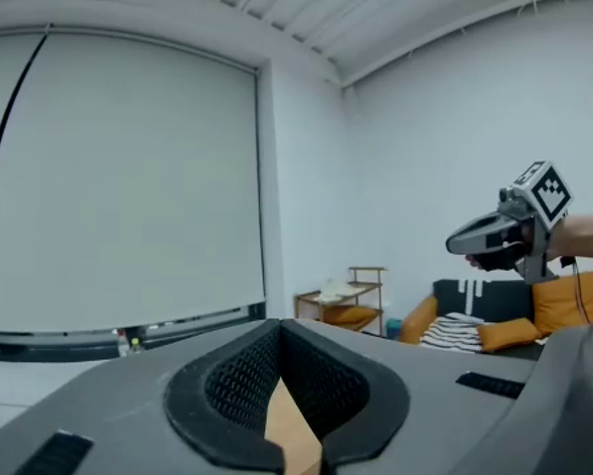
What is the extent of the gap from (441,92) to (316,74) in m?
1.170

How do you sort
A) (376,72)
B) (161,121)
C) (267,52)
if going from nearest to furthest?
1. (161,121)
2. (267,52)
3. (376,72)

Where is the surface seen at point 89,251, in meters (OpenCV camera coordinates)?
(-1.053, 0.094, 0.721)

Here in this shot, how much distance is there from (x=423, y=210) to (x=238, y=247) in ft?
4.941

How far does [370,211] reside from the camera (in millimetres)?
1900

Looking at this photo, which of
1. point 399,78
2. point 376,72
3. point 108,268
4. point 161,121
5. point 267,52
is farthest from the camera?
point 376,72

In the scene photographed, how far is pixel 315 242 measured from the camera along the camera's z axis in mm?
1489

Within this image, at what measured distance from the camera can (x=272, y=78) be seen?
4.246 feet

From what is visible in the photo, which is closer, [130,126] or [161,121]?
[130,126]

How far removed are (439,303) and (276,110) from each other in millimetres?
1920

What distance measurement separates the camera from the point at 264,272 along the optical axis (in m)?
1.447

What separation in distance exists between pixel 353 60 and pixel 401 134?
97.0 centimetres

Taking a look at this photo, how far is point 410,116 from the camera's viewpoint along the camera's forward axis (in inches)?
59.36

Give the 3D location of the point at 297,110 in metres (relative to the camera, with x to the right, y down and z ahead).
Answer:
(0.029, -1.028, 1.448)

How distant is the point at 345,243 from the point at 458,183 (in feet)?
3.398

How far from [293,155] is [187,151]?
2.431 feet

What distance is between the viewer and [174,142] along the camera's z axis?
102.3 cm

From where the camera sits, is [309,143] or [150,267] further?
[309,143]

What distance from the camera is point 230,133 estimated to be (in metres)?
1.282

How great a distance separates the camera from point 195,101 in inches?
43.33

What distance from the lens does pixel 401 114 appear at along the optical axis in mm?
1569

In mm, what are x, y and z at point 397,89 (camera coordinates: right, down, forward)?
(1001, -1383, 1542)
